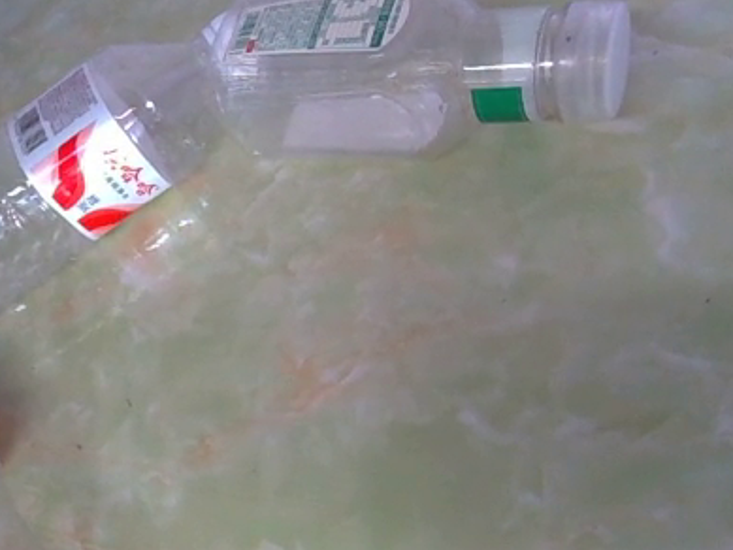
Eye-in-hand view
(1) Tell me the actual length of the white cap at (592, 40). I need it in cm. Leave out the unit.
Solution: 4.0
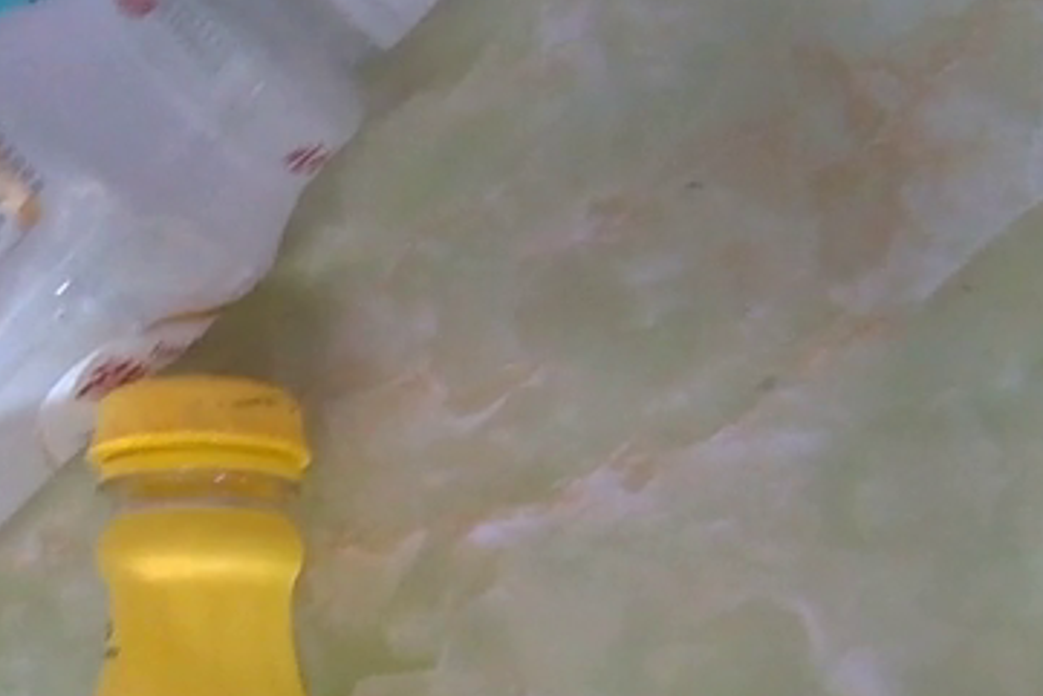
(2) Tell me the actual length of the yellow cap. I need it in cm. Leave out the unit.
Solution: 3.9
